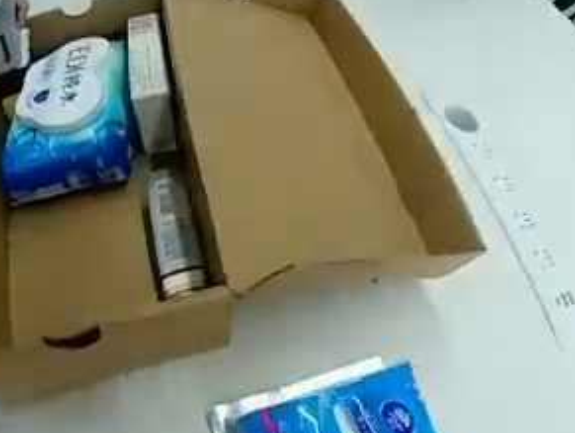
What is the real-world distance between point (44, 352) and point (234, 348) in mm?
120

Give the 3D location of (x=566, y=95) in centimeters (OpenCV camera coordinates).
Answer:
(41.2, -21.2, 52.0)

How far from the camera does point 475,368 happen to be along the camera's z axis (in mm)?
263

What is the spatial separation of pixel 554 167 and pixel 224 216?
0.401m

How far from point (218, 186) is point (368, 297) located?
13.7 centimetres

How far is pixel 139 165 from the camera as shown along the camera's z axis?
31.0 cm

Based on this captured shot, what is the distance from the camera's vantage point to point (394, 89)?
30.0 centimetres

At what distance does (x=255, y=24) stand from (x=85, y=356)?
28.6cm

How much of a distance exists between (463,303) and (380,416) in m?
0.146

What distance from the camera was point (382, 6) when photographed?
52.2 cm

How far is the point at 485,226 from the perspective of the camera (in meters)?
0.336

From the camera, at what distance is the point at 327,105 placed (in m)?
0.305

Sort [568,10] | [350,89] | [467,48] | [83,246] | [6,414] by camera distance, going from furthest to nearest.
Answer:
[568,10] → [467,48] → [350,89] → [83,246] → [6,414]

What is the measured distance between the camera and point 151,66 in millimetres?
282

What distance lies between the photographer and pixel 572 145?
0.447 m

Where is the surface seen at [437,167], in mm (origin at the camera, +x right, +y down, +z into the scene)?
(99, -36, 268)

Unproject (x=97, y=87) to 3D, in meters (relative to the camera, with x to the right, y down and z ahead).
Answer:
(-0.136, -0.099, 0.272)

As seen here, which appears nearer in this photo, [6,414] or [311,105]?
[6,414]

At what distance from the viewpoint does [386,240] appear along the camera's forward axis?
0.826 feet

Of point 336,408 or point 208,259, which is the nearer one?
point 336,408

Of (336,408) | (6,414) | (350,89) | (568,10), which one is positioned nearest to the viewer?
(336,408)

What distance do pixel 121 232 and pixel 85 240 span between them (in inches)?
1.06

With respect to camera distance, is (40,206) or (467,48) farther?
(467,48)
